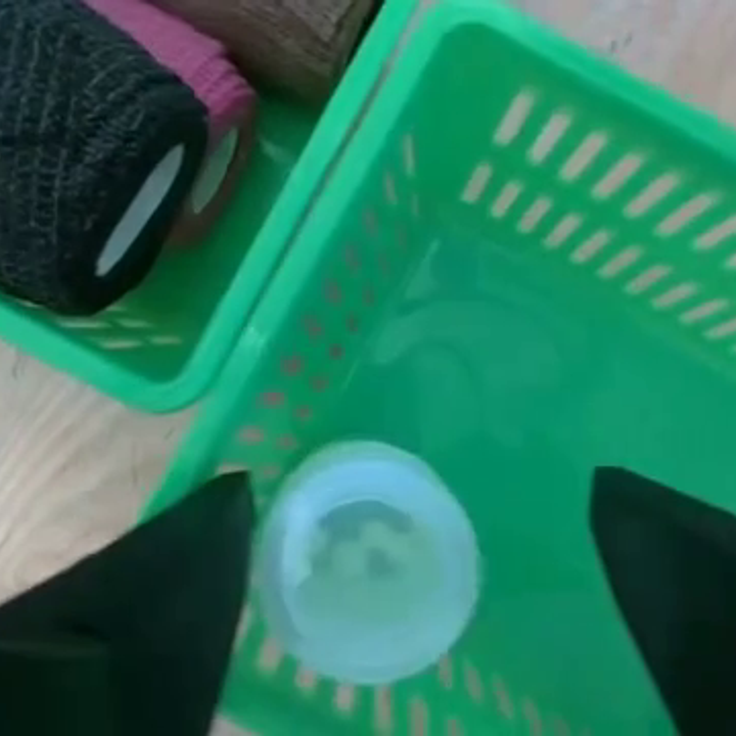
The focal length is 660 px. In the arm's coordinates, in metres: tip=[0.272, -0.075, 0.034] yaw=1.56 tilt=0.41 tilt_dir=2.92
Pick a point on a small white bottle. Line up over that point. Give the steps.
Small white bottle: at (366, 563)
Spot straight below the gripper: (424, 490)
Error right in the picture: about -0.011 m
Error up in the picture: about -0.010 m
Picture right, in the arm's axes = (cos(yaw), sin(yaw)) = (cos(1.56), sin(1.56)) = (0.011, 1.000)
Picture up, in the arm's axes = (-sin(yaw), cos(yaw)) = (-1.000, 0.011)
Move = error right * picture right + error up * picture up = -0.011 * (0.011, 1.000) + (-0.010) * (-1.000, 0.011) = (0.010, -0.011) m
Target = tip + move = (0.272, -0.075) + (0.010, -0.011) = (0.282, -0.086) m
Length of the move = sqrt(0.010^2 + (-0.011)^2) = 0.015 m
Lined up to begin with (within 0.02 m)? 0.015 < 0.02, so yes
